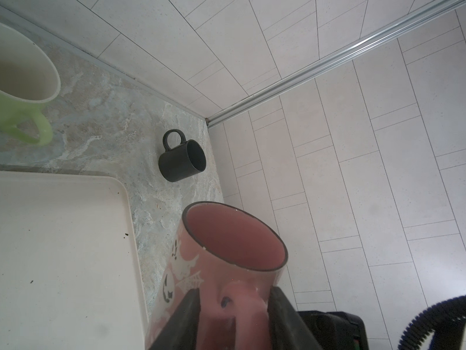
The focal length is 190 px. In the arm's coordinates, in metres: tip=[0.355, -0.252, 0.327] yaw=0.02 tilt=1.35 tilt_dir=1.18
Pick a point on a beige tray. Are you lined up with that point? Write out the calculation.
Beige tray: pixel (40, 242)
Where the gripper would land if lowered vertically: (163, 307)
Error right in the picture: about 0.004 m
Error up in the picture: about 0.092 m
Picture right, in the arm's axes = (cos(yaw), sin(yaw)) = (cos(0.02), sin(0.02)) = (1.000, 0.020)
Picture up, in the arm's axes = (-sin(yaw), cos(yaw)) = (-0.020, 1.000)
Move = error right * picture right + error up * picture up = 0.004 * (1.000, 0.020) + 0.092 * (-0.020, 1.000) = (0.002, 0.092) m
New position = tip + move = (0.355, -0.252) + (0.002, 0.092) = (0.357, -0.160) m
Length of the move = sqrt(0.002^2 + 0.092^2) = 0.092 m
Lined up (within 0.02 m)? 0.092 >= 0.02, so no
